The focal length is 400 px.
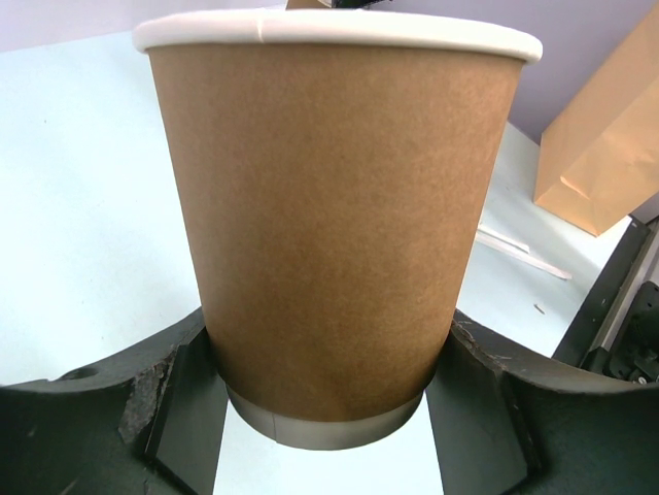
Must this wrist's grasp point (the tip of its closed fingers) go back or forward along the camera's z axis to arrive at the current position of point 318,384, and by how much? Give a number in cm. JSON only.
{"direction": "back", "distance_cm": 6.0}

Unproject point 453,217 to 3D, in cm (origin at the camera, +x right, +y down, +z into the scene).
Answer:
(2.3, -0.6, 7.7)

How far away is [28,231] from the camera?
0.366 metres

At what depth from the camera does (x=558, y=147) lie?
2.045 feet

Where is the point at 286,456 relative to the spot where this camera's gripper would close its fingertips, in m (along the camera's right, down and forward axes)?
(-0.035, 0.147, 0.172)

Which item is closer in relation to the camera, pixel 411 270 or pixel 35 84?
pixel 411 270

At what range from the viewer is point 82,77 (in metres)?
0.494

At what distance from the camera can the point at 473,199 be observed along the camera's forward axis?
0.264ft

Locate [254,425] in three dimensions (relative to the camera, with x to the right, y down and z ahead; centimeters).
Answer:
(-2.1, 4.6, 10.6)

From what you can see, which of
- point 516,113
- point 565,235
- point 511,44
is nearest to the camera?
point 511,44

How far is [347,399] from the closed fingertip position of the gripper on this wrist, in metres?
0.059

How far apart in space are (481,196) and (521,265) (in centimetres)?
49.0

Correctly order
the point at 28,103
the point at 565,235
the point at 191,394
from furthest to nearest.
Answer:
the point at 565,235 → the point at 28,103 → the point at 191,394

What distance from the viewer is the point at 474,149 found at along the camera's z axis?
7.2 centimetres

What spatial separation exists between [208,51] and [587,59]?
2.581 feet

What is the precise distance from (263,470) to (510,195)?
0.502 m

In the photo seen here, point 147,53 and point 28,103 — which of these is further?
point 28,103

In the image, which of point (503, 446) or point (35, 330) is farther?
point (35, 330)

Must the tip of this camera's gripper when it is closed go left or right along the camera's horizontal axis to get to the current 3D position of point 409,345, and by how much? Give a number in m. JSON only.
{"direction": "right", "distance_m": 0.019}

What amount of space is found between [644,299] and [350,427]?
607mm

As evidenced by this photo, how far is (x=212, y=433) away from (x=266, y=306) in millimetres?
52

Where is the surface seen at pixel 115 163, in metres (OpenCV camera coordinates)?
(-0.237, -0.095, 0.435)

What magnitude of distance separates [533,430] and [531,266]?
20.46 inches

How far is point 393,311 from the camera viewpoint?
0.269ft

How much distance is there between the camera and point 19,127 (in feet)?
1.398

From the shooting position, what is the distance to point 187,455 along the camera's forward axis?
0.091m

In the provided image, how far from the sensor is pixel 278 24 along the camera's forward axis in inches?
2.14
